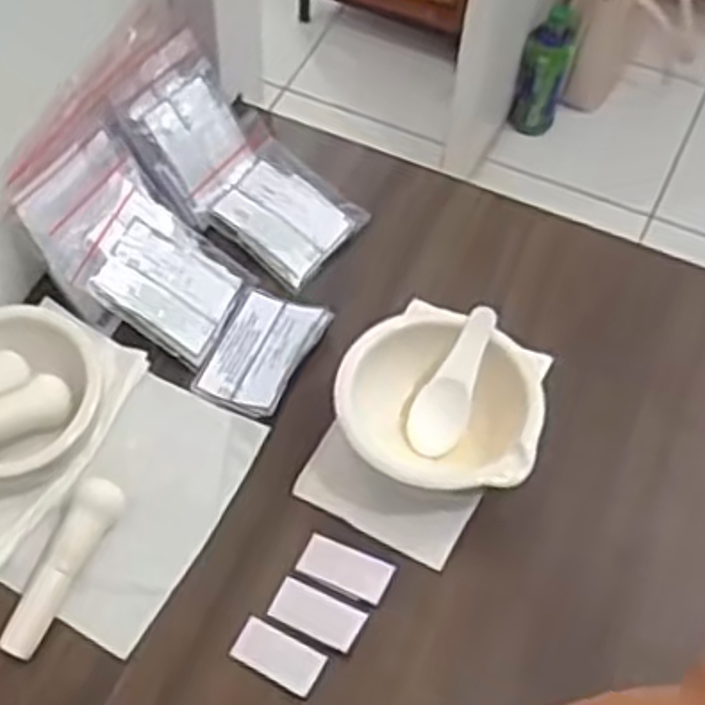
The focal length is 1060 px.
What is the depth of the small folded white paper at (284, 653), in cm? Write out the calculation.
Opposite edges: (238, 636), (317, 681)
Actual span ≈ 4.3 cm
Span in the image = √((317 - 238)² + (681 - 636)²) = 91 px
Distance from the camera = focal length × actual span / span in the image = 1060 × 4.3 / 91 = 50.1 cm
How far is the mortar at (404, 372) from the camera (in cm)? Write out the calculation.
Opposite edges: (332, 400), (546, 400)
Actual span ≈ 10.8 cm
Span in the image = 546 - 332 = 214 px
Distance from the camera = focal length × actual span / span in the image = 1060 × 10.8 / 214 = 53.5 cm
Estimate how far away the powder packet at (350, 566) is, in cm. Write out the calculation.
Opposite edges: (301, 553), (387, 589)
Actual span ≈ 4.6 cm
Span in the image = √((387 - 301)² + (589 - 553)²) = 93 px
Distance from the camera = focal length × actual span / span in the image = 1060 × 4.6 / 93 = 52.4 cm
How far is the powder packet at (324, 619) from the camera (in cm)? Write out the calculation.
Opposite edges: (276, 593), (358, 636)
Actual span ≈ 4.5 cm
Span in the image = √((358 - 276)² + (636 - 593)²) = 93 px
Distance from the camera = focal length × actual span / span in the image = 1060 × 4.5 / 93 = 51.3 cm
